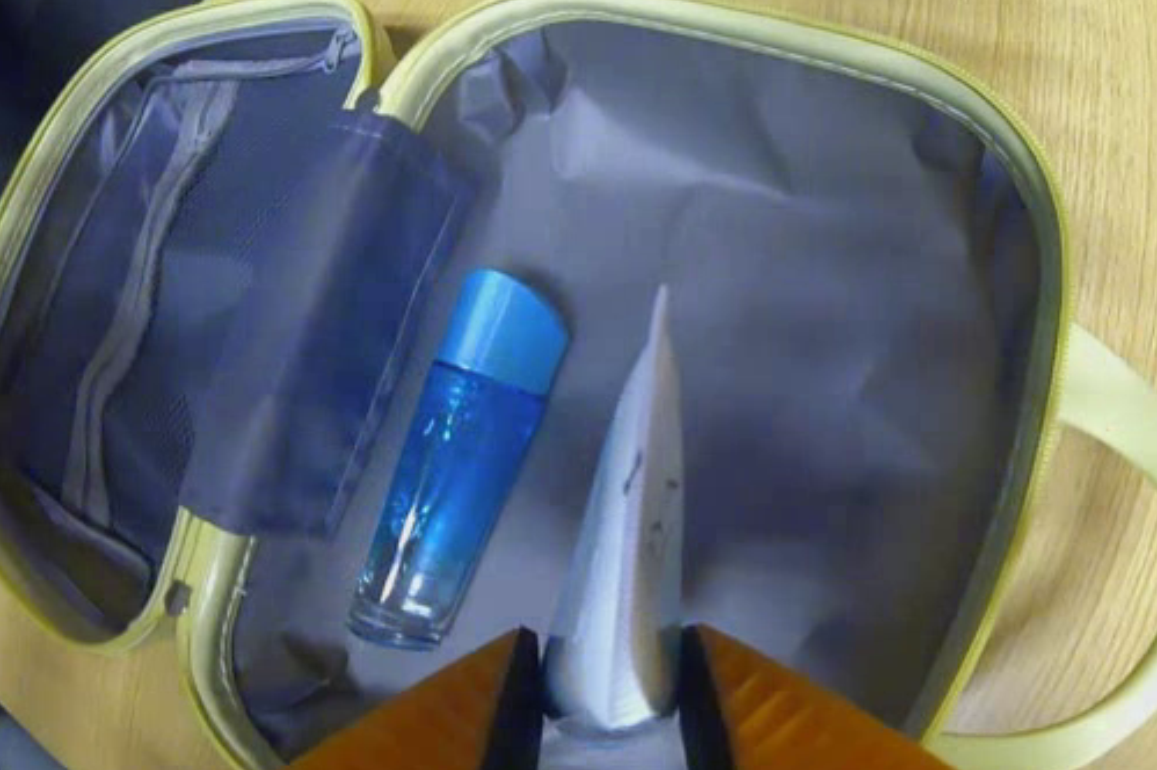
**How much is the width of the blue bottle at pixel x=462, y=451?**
roughly 3.7 cm

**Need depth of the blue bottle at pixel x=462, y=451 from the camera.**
roughly 22.7 cm

